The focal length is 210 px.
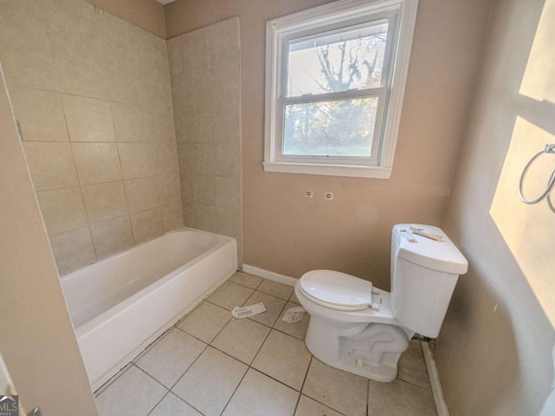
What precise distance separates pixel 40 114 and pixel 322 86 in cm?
180

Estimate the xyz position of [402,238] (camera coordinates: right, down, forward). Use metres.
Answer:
(0.61, 0.15, 1.08)

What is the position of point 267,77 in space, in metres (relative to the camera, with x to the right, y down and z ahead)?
(-0.08, -0.96, 1.58)

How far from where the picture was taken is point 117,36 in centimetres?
155

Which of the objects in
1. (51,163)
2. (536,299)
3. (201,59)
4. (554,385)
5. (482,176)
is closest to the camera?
(554,385)

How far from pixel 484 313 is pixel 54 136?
7.99ft

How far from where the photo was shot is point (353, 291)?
1.23 m

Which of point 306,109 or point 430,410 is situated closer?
point 430,410

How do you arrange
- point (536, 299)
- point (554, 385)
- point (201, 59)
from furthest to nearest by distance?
point (201, 59)
point (536, 299)
point (554, 385)

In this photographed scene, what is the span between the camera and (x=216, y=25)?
64.4 inches

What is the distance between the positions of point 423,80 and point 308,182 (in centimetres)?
88

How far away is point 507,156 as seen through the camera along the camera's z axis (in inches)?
34.1

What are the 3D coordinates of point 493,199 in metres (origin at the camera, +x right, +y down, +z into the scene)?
(0.88, -0.04, 0.92)

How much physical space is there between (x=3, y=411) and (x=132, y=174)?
1.78 m

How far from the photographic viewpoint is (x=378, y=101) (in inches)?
55.2

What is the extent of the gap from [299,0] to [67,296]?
2533 mm

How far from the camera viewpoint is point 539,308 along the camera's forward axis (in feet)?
2.05

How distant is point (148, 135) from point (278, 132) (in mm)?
1157

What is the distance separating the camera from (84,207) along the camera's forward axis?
4.92 feet

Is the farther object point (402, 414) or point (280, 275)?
point (280, 275)

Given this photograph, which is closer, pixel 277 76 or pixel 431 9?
pixel 431 9

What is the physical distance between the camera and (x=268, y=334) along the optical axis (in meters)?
1.43

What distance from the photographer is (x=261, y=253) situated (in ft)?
6.53
